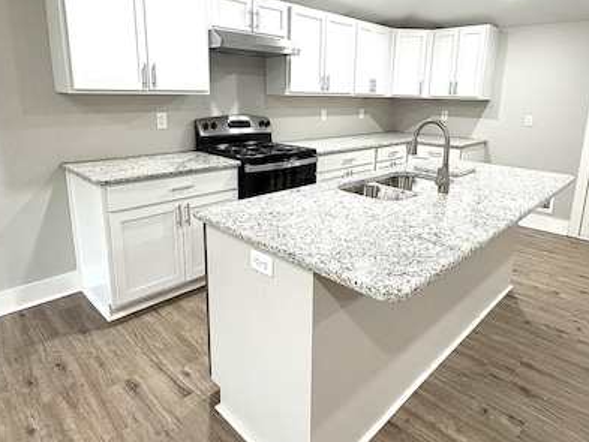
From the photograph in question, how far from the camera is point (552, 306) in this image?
2684 millimetres

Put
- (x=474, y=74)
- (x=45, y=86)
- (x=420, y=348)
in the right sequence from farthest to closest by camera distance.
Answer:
(x=474, y=74) → (x=45, y=86) → (x=420, y=348)

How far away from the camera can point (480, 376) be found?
2.07m

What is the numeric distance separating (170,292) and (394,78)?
3266 mm

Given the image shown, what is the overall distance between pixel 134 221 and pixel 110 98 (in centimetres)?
94

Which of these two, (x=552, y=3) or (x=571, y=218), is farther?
(x=571, y=218)

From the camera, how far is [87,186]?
2444mm

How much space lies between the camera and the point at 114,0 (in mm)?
2246

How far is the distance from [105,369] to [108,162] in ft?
4.30

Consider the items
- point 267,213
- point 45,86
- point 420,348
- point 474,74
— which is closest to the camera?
point 267,213

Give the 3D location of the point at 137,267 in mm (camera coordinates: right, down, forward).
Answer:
(-964, 264, 2524)

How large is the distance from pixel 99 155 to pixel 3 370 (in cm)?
136

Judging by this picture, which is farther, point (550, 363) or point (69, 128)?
point (69, 128)

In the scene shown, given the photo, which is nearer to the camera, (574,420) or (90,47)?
(574,420)

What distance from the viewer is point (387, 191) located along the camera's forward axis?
6.80 feet

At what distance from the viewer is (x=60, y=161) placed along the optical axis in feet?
8.61

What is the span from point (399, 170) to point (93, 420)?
1940mm

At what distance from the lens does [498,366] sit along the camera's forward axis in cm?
214

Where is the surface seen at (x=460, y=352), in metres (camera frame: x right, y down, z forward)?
(0.94, 0.72, 2.24)

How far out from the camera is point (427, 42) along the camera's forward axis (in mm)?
4052

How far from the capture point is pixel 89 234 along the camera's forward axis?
2.60 m

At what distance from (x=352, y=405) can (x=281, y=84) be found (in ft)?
8.65

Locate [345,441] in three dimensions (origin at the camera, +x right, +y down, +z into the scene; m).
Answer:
(0.21, 0.84, 1.62)
